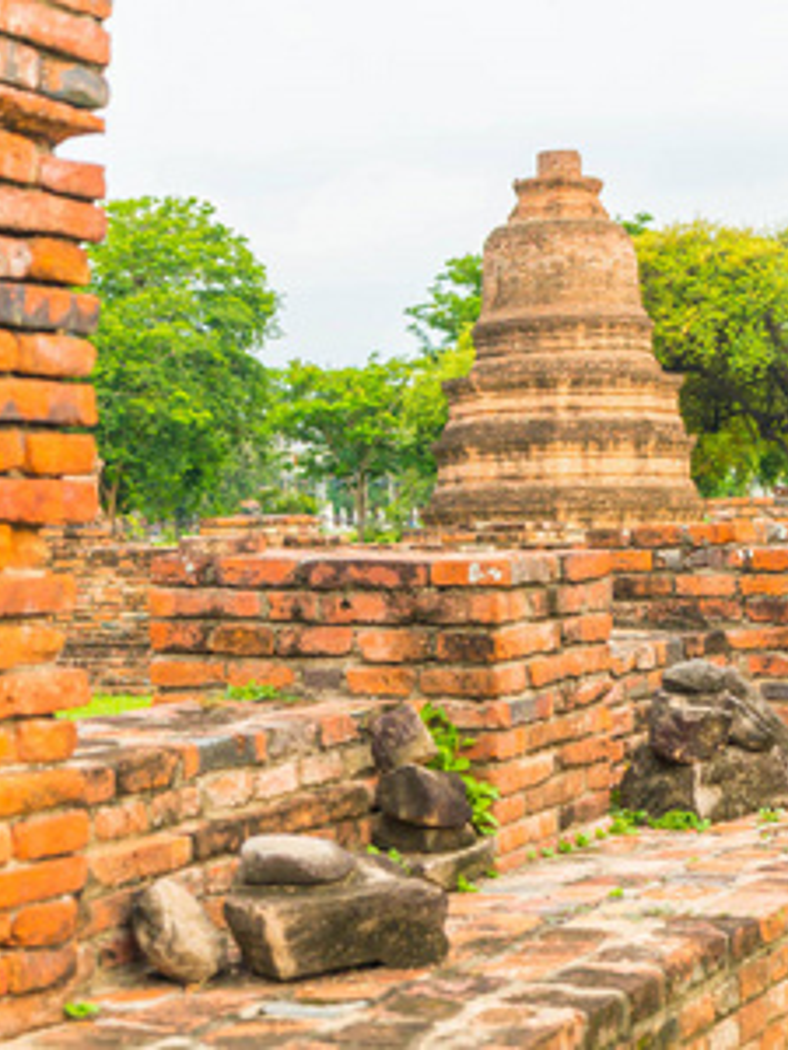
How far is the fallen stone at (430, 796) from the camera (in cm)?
336.5
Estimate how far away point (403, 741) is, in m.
3.426
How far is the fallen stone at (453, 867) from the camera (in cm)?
340.2
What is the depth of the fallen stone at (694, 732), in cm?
423.4
